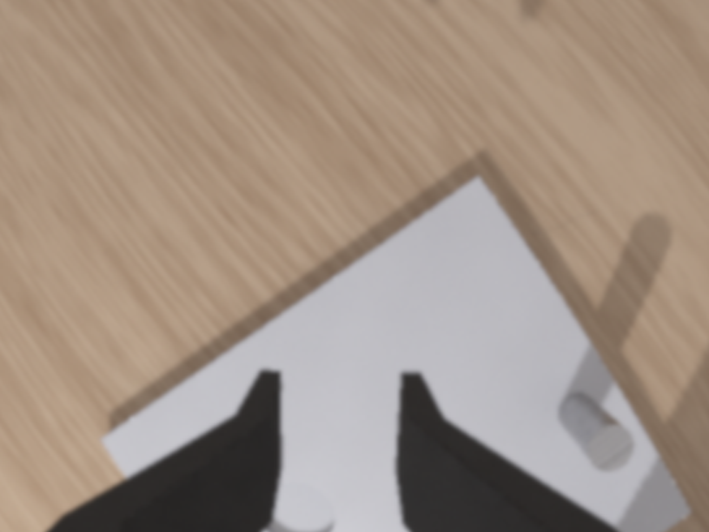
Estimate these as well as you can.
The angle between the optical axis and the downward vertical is 6°.
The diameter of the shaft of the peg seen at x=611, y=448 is 1.5 cm.
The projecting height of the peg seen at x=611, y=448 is 4.3 cm.
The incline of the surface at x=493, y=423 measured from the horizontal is 0°.
